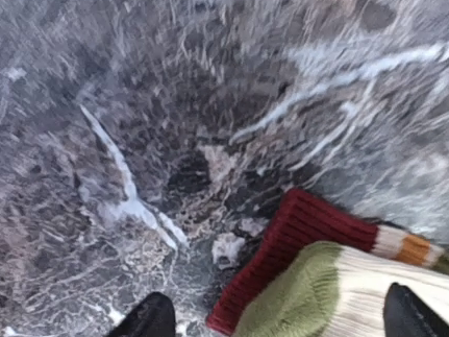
- Gripper needs to go left or right to reach the striped sock near (304, 221)?
- Right
- Along the approach direction, how far is the striped sock near (304, 221) past the fingertips, in mm?
- Around 45 mm
